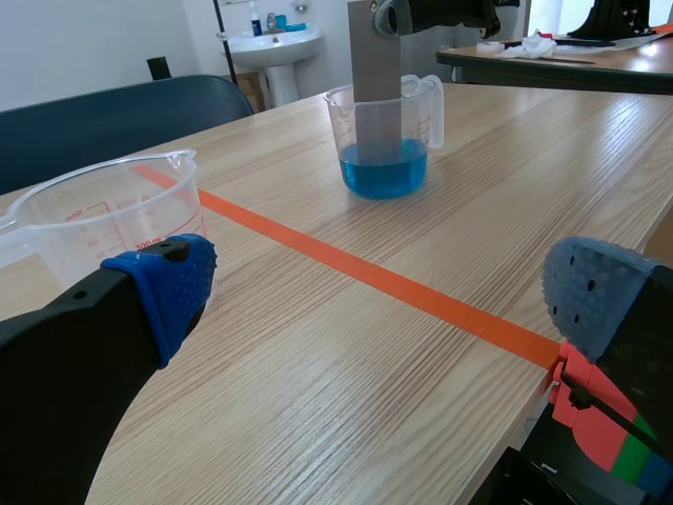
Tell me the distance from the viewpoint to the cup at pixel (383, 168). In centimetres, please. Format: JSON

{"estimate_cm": 34.7}

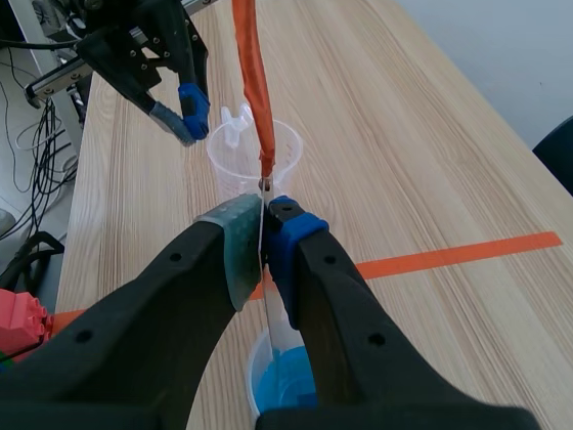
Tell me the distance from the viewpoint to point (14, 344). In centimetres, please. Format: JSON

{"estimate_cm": 34.1}

